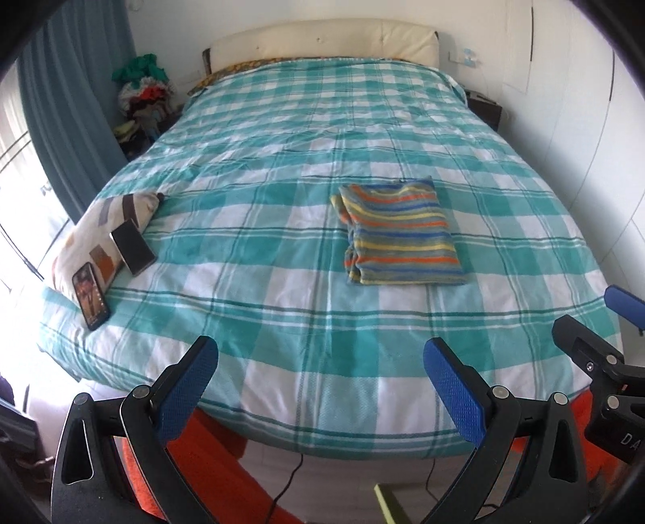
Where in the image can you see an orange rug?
(210,448)

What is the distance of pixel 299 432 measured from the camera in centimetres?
25.8

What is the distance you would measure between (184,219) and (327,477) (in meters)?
0.822

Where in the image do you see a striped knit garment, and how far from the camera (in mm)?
[399,236], 419 mm

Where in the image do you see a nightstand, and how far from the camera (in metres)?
(484, 109), 1.184 metres

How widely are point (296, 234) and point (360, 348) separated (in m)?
0.248

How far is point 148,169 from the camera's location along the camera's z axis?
0.813 meters

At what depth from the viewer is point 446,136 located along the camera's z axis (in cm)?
72.0

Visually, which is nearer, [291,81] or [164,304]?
[164,304]

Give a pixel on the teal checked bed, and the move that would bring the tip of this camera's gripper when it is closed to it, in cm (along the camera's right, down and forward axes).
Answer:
(282, 210), offset (-7.9, -15.7, 39.2)

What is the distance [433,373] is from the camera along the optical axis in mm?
99

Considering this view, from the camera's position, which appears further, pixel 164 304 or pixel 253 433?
pixel 164 304

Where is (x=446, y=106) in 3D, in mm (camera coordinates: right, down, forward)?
(649, -819, 951)

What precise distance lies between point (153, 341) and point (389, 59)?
1.868m

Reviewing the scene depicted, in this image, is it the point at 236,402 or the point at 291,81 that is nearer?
the point at 236,402

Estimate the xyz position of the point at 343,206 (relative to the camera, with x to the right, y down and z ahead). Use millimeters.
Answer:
(48, -123, 494)

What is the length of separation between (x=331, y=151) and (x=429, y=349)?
67.4 centimetres

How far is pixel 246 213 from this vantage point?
20.58 inches

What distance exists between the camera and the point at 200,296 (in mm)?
397

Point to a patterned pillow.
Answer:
(101, 226)

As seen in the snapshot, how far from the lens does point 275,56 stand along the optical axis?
1223mm

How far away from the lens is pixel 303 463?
574 millimetres
